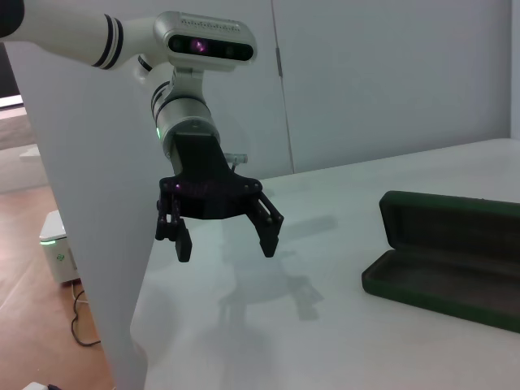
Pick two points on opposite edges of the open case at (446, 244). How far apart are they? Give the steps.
Actual span ≈ 10.4 cm
Opposite edges: (439, 312), (452, 197)
Span in the image = √((452 - 439)² + (312 - 197)²) = 116 px
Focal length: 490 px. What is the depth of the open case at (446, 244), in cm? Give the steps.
Depth = focal length · actual span / span in the image = 490 · 10.4 / 116 = 43.9 cm
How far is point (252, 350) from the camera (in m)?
0.396
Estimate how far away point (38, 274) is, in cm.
238.3
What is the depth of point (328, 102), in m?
0.762
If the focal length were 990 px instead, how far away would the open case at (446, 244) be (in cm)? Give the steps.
Depth = focal length · actual span / span in the image = 990 · 10.4 / 116 = 88.8 cm
